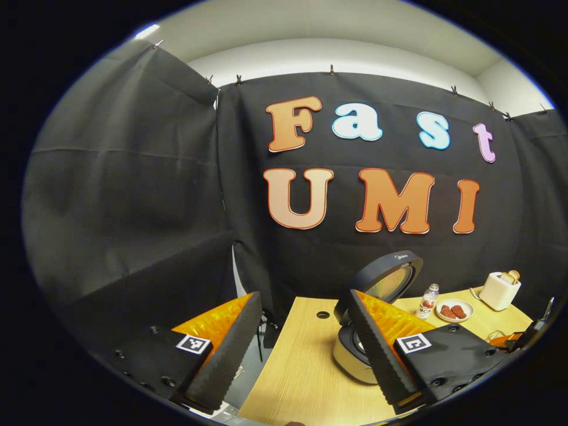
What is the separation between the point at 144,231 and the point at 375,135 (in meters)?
0.980

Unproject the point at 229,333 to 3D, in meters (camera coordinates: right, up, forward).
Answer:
(-0.034, -0.079, 0.085)

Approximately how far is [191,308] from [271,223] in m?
0.588

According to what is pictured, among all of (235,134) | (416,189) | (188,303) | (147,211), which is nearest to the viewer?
(147,211)

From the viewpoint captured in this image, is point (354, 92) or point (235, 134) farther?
point (235, 134)

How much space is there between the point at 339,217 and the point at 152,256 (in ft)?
2.431

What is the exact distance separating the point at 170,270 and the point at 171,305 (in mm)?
145

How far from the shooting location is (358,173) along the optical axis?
2.439ft

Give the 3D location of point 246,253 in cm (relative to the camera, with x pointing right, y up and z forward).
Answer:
(-21.1, -25.3, 101.1)

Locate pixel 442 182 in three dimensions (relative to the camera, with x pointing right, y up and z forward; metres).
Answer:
(0.721, 0.165, 0.629)

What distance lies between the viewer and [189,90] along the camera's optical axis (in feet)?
2.057

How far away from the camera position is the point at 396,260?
316 millimetres

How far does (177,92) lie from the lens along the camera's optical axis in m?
0.550

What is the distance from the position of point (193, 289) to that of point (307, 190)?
2.227 ft

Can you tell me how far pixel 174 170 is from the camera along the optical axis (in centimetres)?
61.2

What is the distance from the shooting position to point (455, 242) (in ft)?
2.079

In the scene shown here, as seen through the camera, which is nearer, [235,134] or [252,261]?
[235,134]

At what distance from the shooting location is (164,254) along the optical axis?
52.7 centimetres

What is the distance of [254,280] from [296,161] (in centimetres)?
77.2

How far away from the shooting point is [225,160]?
91.4 cm

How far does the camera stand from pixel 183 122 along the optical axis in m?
0.640

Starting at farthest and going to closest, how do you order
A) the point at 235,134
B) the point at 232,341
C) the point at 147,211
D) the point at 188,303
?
the point at 235,134 > the point at 188,303 > the point at 147,211 > the point at 232,341

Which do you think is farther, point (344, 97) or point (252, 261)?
point (252, 261)
